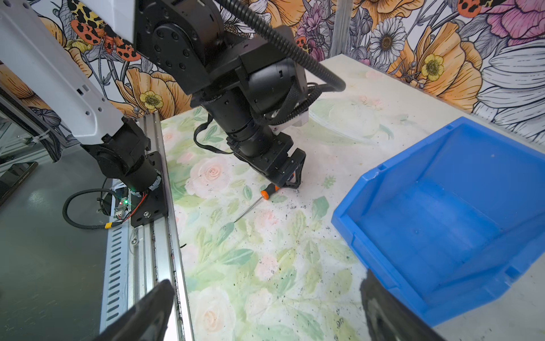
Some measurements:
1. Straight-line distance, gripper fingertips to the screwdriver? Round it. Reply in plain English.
The distance separating the screwdriver from the fingertips is 0.29 m.
